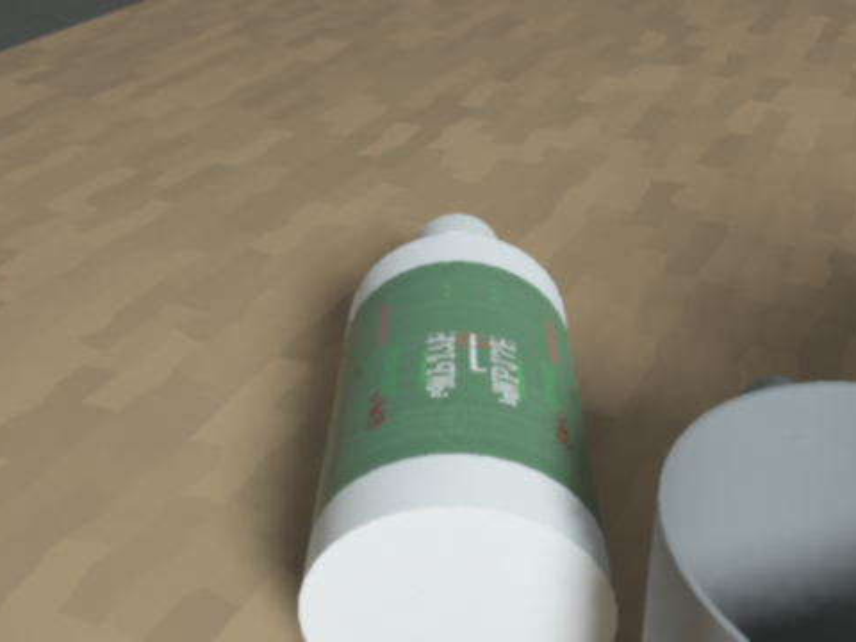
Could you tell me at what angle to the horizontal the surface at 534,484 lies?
27 deg.
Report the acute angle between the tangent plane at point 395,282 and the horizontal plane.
31 deg.
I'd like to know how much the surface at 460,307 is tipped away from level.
2 deg.
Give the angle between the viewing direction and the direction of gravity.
57 deg.
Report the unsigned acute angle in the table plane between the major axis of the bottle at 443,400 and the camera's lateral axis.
89 deg.
